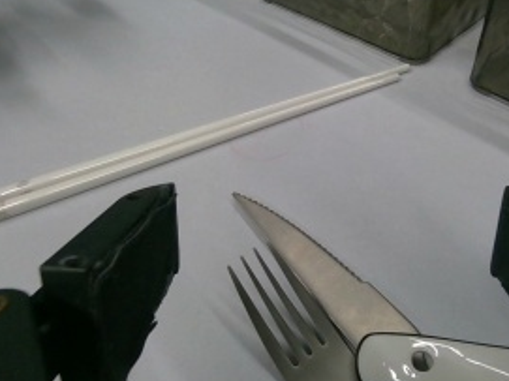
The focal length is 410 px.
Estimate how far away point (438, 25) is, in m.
0.229
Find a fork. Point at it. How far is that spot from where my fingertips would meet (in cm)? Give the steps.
Where the fingertips would meet: at (326, 198), depth ≈ 11.2 cm
Fork: at (312, 357), depth ≈ 13.6 cm
Forward = object depth - fingertip depth = 13.6 - 11.2 = 2.4 cm
Right of the fingertips ≈ -0.3 cm
Down from the fingertips ≈ 5.5 cm
Straight-line distance = sqrt(forward^2 + right^2 + down^2) = sqrt(2.4^2 + (-0.3)^2 + 5.5^2) = 6.0 cm
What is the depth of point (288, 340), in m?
0.141
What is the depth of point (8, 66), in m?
0.293
